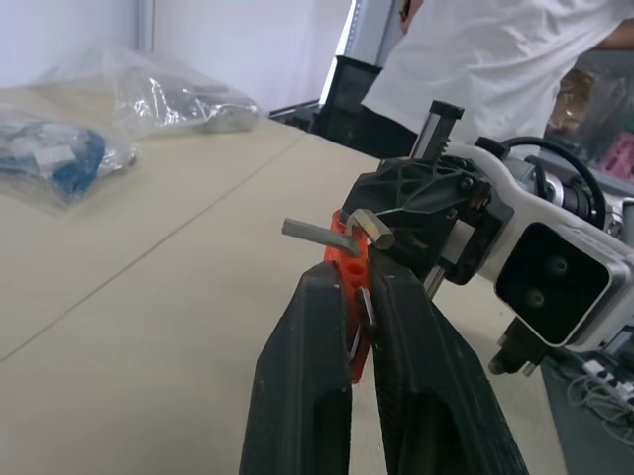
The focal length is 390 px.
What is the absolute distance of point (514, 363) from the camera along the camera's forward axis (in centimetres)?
20.2

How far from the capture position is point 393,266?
0.083m

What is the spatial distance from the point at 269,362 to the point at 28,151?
0.437 meters

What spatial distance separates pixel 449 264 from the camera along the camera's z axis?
17.3cm

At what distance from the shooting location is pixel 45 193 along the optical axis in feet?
1.207

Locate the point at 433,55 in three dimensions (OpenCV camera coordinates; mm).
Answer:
(252, -407, 852)

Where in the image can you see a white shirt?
[495,49]

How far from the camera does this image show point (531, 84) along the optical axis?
0.838 m

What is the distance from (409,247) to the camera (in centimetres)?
16.9

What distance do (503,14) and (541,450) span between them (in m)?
0.835

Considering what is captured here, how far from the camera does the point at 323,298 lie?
72 millimetres

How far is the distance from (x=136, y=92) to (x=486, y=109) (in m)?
0.687

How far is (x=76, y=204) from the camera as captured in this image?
0.377 m

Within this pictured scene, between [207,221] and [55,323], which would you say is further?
[207,221]

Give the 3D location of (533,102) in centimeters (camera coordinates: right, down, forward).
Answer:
(47.2, -30.5, 85.1)

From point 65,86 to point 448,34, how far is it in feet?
2.423

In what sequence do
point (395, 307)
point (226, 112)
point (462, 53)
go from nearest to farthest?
point (395, 307) < point (226, 112) < point (462, 53)

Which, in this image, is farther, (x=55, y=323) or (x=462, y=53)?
(x=462, y=53)
